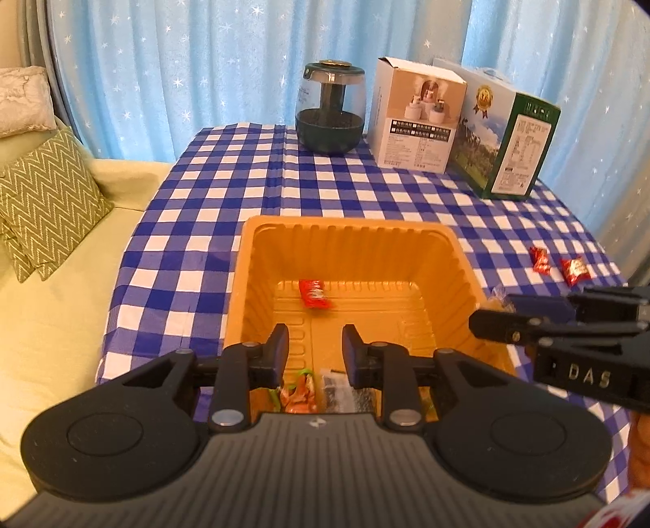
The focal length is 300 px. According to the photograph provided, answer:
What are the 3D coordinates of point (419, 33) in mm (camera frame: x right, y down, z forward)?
(226, -493, 506)

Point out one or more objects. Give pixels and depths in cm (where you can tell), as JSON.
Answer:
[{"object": "pale cushion", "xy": [22, 98]}, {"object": "orange-and-green wrapper", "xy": [299, 392], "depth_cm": 21.2}, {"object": "dark packet", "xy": [335, 390], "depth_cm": 20.9}, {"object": "green box", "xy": [508, 138], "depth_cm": 38.3}, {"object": "zigzag cushion", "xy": [45, 199]}, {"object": "white box", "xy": [419, 114], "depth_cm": 44.0}]

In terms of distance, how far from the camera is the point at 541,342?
103 millimetres

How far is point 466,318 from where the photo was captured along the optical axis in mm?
240

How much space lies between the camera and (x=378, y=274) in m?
0.315

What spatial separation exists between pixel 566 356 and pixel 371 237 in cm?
21.9

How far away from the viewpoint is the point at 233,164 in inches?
18.80

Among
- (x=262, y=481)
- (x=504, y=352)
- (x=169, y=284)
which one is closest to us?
(x=262, y=481)

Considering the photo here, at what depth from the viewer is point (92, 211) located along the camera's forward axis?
2.628 ft

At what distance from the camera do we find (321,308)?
0.291m

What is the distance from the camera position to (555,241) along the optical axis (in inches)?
15.63

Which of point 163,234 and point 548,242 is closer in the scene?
point 163,234

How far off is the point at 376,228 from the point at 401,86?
0.921ft

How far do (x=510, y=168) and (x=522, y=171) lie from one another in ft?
0.113

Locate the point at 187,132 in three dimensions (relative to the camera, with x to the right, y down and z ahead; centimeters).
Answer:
(-41.4, -39.8, 85.1)

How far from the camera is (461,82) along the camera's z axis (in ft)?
1.302

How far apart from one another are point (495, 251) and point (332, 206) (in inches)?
9.37

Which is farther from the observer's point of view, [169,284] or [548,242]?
[548,242]
